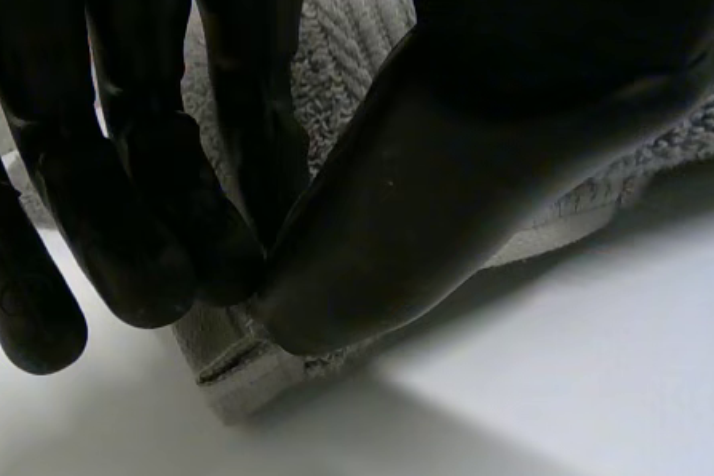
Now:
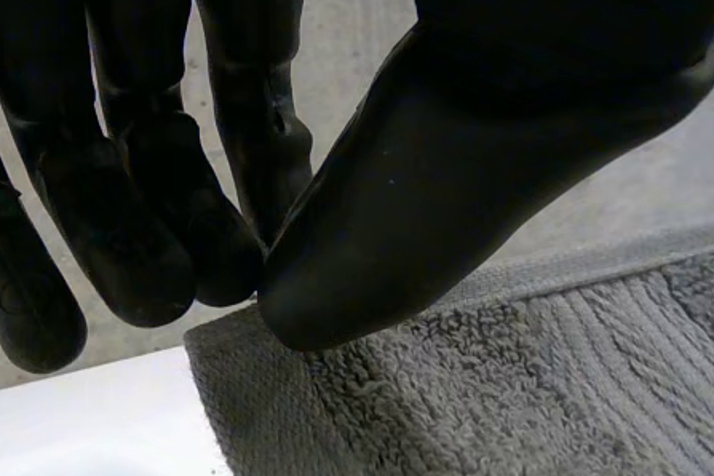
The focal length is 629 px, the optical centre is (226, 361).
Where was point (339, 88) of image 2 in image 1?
out of view
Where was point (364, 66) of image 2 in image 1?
out of view
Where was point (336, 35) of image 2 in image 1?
out of view
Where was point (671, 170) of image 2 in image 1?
out of view
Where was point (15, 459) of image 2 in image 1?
out of view
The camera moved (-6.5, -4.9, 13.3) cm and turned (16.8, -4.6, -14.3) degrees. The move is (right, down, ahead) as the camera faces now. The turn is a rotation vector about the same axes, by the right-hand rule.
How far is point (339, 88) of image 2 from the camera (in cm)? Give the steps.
Same point in image 1: out of view, so can't triangulate
Estimated depth ≈ 51.0 cm
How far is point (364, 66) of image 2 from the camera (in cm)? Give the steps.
Same point in image 1: out of view, so can't triangulate
Estimated depth ≈ 51.4 cm
